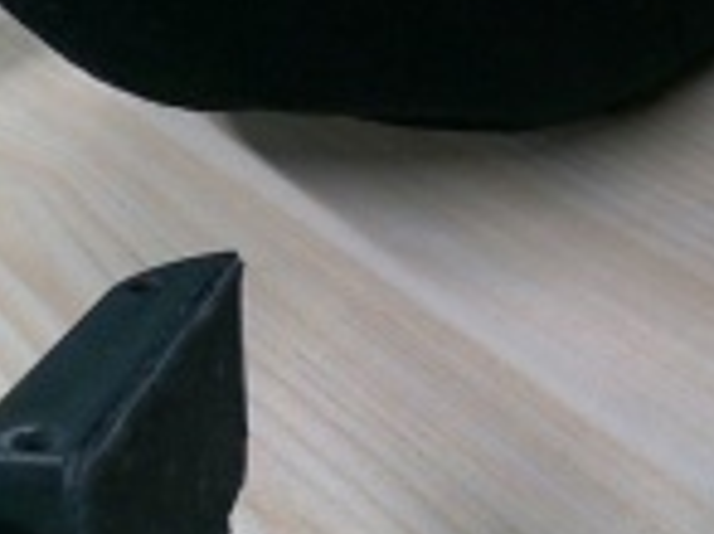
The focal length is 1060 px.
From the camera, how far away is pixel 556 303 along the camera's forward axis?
0.517ft

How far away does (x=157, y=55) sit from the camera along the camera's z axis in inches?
6.04

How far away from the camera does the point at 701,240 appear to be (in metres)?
0.154

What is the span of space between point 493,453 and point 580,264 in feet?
0.109

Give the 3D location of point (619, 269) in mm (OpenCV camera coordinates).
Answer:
(40, 0, 157)

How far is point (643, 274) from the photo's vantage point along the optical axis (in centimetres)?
15.4

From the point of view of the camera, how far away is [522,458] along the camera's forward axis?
0.145 metres

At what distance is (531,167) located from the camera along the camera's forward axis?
17.6cm

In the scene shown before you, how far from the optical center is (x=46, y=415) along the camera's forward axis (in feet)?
0.213

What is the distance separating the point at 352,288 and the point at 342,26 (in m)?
0.047

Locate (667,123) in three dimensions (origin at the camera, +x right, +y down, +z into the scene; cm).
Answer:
(5.2, -2.4, 16.9)

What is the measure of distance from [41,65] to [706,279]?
6.55 inches

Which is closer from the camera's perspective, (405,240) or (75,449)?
(75,449)

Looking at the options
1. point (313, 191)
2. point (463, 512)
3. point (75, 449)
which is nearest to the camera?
point (75, 449)

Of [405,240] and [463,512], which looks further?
[405,240]

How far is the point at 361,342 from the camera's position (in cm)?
16.7

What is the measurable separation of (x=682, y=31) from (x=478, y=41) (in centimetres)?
3.5

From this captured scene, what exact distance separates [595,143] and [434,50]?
0.038 metres

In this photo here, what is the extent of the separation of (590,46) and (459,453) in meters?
0.063

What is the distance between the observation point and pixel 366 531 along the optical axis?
0.148 meters

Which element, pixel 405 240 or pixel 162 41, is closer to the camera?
pixel 162 41

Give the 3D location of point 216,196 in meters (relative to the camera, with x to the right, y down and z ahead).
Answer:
(-0.025, -0.013, 0.202)

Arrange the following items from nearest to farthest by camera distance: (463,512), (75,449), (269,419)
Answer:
(75,449), (463,512), (269,419)
